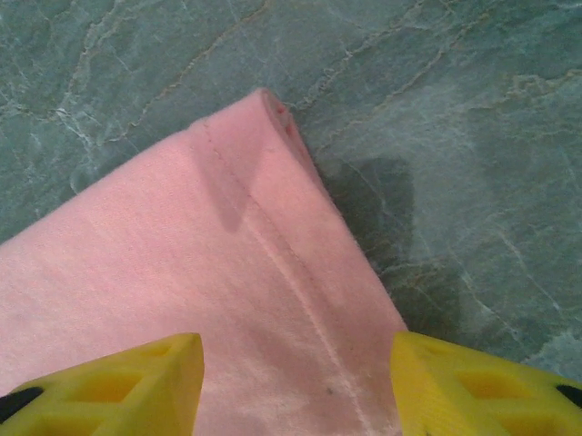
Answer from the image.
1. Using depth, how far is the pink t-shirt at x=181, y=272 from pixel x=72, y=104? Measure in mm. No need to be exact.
Straight line: 75 mm.
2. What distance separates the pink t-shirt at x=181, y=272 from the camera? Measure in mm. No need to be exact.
That's 96 mm.
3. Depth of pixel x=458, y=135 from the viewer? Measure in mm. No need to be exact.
It's about 99 mm away.
